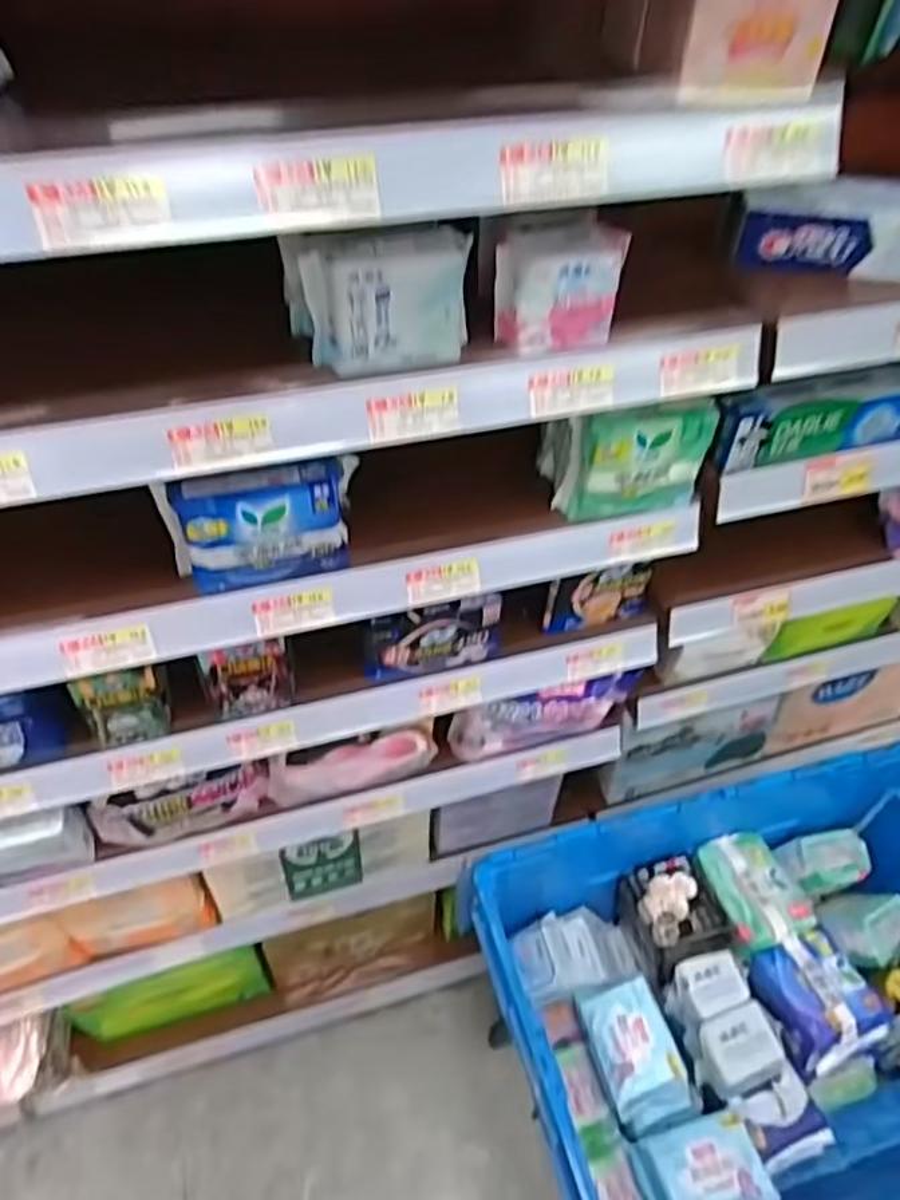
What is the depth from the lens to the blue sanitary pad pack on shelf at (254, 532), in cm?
61.2
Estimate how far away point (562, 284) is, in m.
0.53
